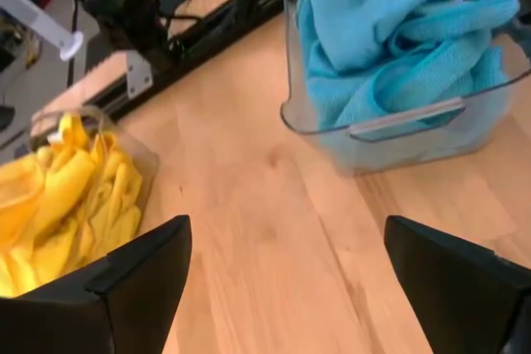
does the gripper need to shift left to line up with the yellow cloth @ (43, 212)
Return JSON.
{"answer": true}
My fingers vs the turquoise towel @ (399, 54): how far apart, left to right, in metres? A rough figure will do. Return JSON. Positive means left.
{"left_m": -0.09}
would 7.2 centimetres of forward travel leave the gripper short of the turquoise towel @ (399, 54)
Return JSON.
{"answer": true}
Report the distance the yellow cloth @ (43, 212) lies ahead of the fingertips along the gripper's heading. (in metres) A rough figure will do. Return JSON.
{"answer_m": 0.21}
